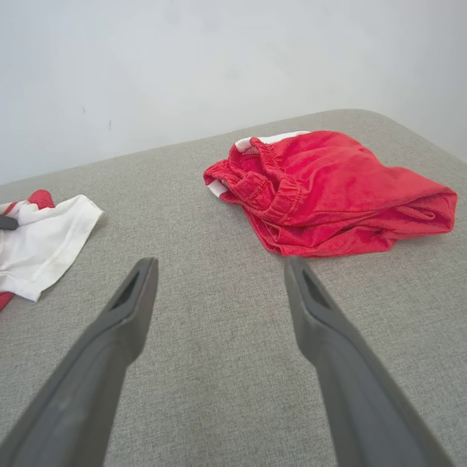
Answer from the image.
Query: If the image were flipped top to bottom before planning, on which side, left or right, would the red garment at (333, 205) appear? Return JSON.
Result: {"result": "right"}
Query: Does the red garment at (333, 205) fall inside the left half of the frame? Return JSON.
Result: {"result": "no"}
